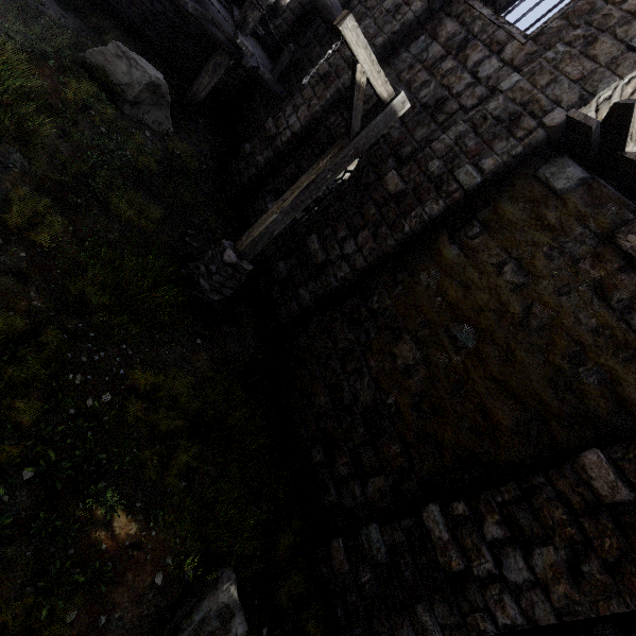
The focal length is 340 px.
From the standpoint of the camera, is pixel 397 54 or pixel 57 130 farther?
pixel 397 54

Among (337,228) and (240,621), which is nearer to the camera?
(240,621)

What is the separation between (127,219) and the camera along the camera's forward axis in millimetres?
6233

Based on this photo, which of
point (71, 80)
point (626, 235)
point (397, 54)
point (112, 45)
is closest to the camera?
point (626, 235)

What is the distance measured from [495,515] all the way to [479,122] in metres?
5.95

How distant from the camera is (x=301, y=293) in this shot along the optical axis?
7037 mm

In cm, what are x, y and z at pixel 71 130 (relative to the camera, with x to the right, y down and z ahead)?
(-422, -322, 566)

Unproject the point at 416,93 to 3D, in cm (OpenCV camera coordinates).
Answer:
(207, -472, 713)

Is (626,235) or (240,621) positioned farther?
(626,235)

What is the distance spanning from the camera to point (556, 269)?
4845 mm

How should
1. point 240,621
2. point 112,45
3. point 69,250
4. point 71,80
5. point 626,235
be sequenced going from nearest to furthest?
point 240,621 < point 626,235 < point 69,250 < point 71,80 < point 112,45

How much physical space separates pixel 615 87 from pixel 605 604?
6359mm

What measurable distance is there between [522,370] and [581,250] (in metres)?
1.83

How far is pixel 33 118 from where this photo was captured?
516cm

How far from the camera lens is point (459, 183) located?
5686mm

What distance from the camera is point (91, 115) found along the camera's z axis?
6243 millimetres

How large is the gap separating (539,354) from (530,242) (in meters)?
1.67

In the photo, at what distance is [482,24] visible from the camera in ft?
21.9

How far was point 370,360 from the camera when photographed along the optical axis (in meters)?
6.14

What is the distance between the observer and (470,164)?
5670mm

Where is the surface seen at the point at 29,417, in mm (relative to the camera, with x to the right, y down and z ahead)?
(-3023, 1038, 3493)

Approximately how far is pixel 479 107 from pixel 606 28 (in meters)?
1.80

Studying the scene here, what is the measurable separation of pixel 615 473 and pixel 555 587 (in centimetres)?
139
